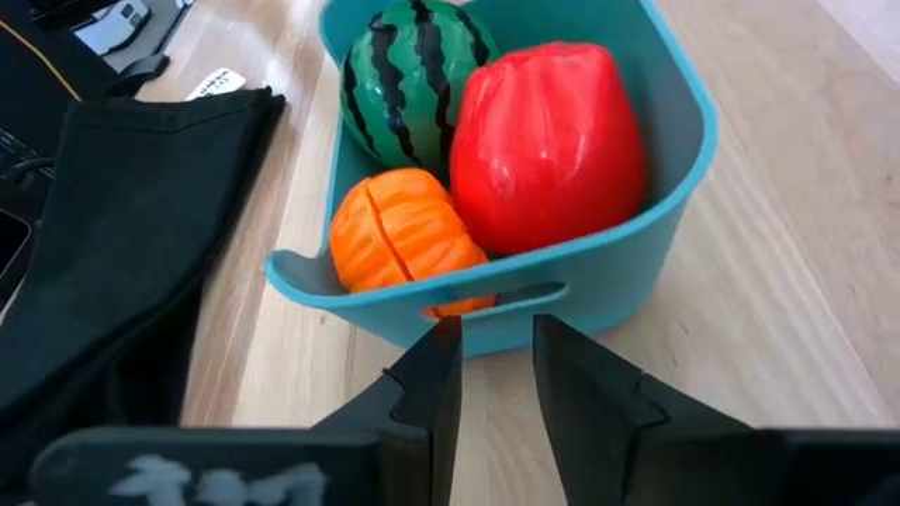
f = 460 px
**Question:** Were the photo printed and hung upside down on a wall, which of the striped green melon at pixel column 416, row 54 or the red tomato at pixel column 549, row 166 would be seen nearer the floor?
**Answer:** the striped green melon

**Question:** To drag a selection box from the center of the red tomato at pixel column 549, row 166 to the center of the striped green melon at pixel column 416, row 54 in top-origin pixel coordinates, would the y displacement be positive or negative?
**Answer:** negative

